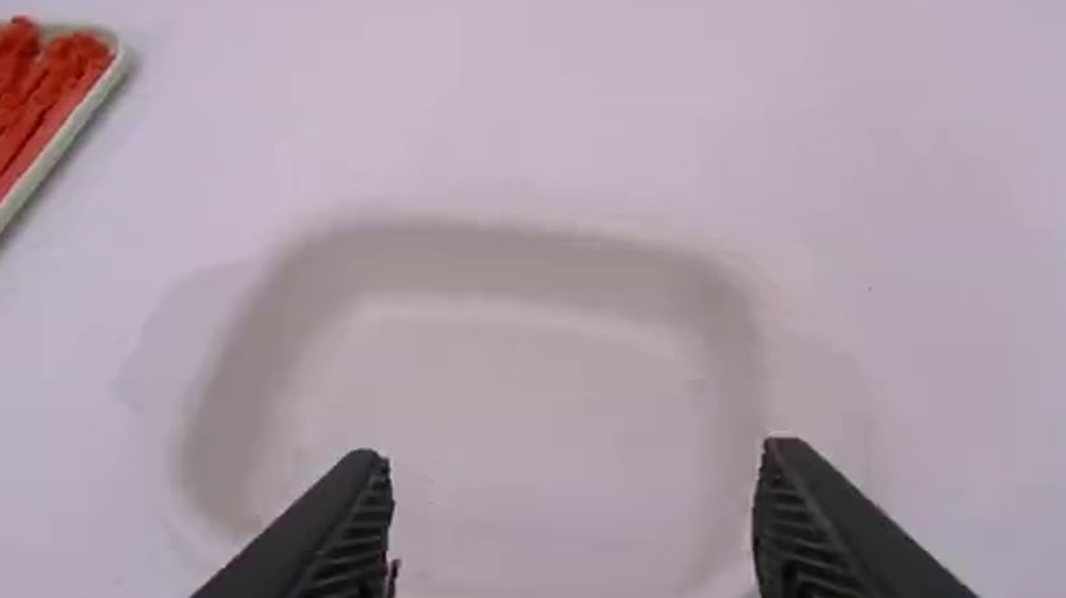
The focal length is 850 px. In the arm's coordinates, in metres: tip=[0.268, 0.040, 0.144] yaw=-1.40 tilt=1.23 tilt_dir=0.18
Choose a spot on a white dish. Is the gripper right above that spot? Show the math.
White dish: at (524, 251)
Spot straight below the gripper: below the picture
Offset right in the picture ~ -0.025 m
Offset up in the picture ~ 0.168 m
Picture right, in the arm's axes = (cos(yaw), sin(yaw)) = (cos(-1.40), sin(-1.40)) = (0.170, -0.985)
Picture up, in the arm's axes = (-sin(yaw), cos(yaw)) = (0.985, 0.170)
Move = offset right * picture right + offset up * picture up = -0.025 * (0.170, -0.985) + 0.168 * (0.985, 0.170) = (0.161, 0.053) m
Target = tip + move = (0.268, 0.040) + (0.161, 0.053) = (0.429, 0.093) m
Distance to move = sqrt(0.161**2 + 0.053**2) = 0.169 m
Lined up (within 0.02 m)? 0.169 >= 0.02, so no
